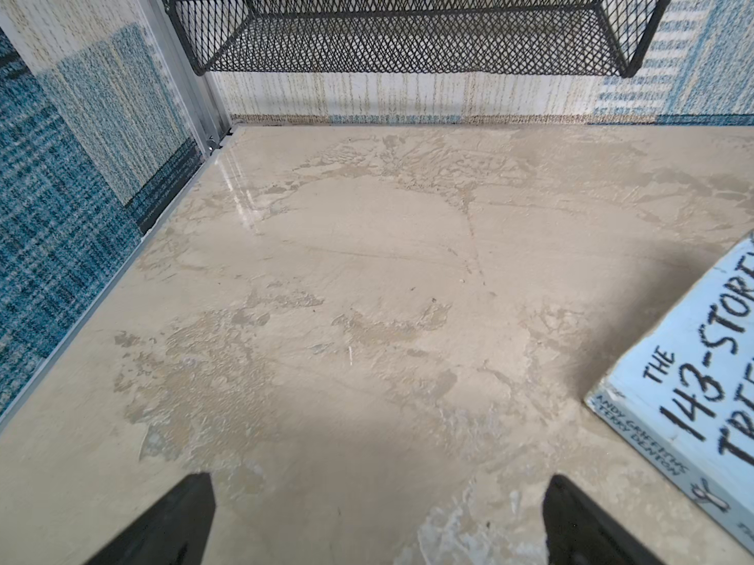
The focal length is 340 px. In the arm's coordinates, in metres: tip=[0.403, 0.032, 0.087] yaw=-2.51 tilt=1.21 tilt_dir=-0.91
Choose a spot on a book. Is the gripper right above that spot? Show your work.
Book: at (745, 396)
Spot straight below the gripper: (383, 545)
Error right in the picture ~ 0.159 m
Error up in the picture ~ 0.043 m
Picture right, in the arm's axes = (cos(yaw), sin(yaw)) = (cos(-2.51), sin(-2.51)) = (-0.807, -0.590)
Picture up, in the arm's axes = (-sin(yaw), cos(yaw)) = (0.590, -0.807)
Move = error right * picture right + error up * picture up = 0.159 * (-0.807, -0.590) + 0.043 * (0.590, -0.807) = (-0.103, -0.129) m
New position = tip + move = (0.403, 0.032) + (-0.103, -0.129) = (0.300, -0.097) m
Length of the move = sqrt((-0.103)**2 + (-0.129)**2) = 0.165 m
Lined up (within 0.02 m)? 0.165 >= 0.02, so no
